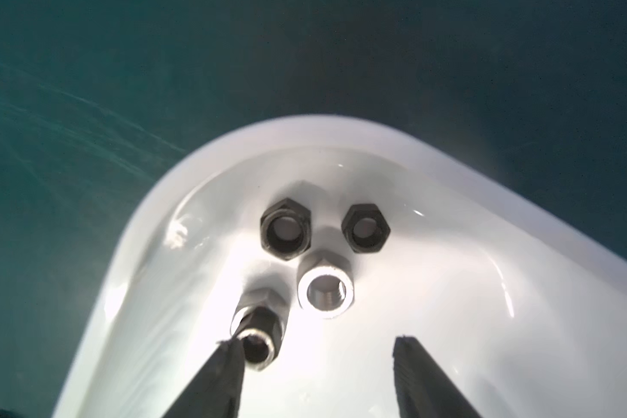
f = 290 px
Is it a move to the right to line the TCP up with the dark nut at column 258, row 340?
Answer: No
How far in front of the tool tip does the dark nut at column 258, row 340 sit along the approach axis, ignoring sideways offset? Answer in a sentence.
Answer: The approach-axis offset between the TCP and the dark nut at column 258, row 340 is 1.6 centimetres.
